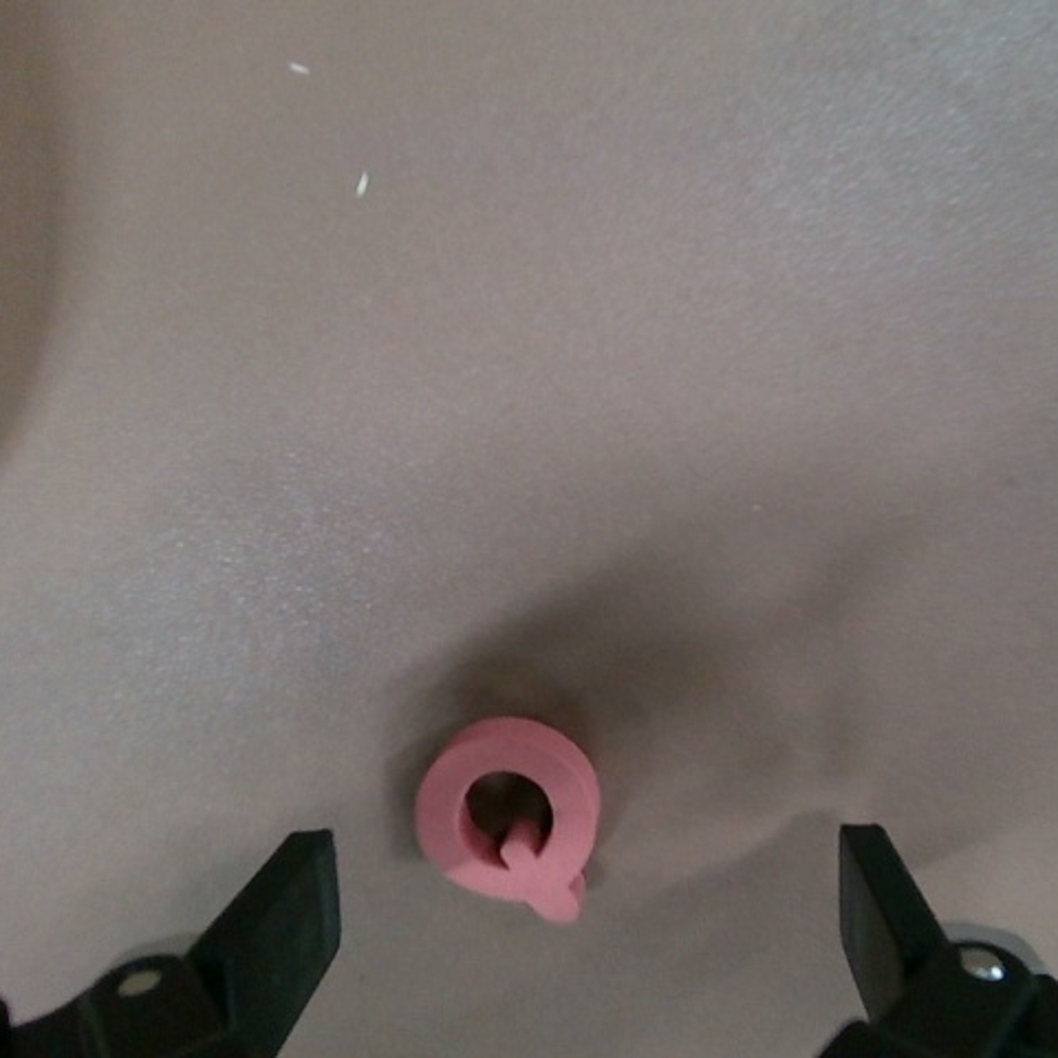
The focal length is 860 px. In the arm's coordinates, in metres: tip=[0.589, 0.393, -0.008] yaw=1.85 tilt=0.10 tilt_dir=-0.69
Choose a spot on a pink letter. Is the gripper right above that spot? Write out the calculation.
Pink letter: pixel (510, 821)
Where the gripper would land: (588, 843)
Error right in the picture ≈ -0.015 m
Error up in the picture ≈ 0.006 m
Picture right, in the arm's axes = (cos(yaw), sin(yaw)) = (cos(1.85), sin(1.85)) = (-0.276, 0.961)
Picture up, in the arm's axes = (-sin(yaw), cos(yaw)) = (-0.961, -0.276)
Move = error right * picture right + error up * picture up = -0.015 * (-0.276, 0.961) + 0.006 * (-0.961, -0.276) = (-0.002, -0.016) m
Target = tip + move = (0.589, 0.393) + (-0.002, -0.016) = (0.587, 0.377) m
Distance to move = sqrt((-0.002)^2 + (-0.016)^2) = 0.016 m
Lined up (within 0.02 m)? 0.016 < 0.02, so yes
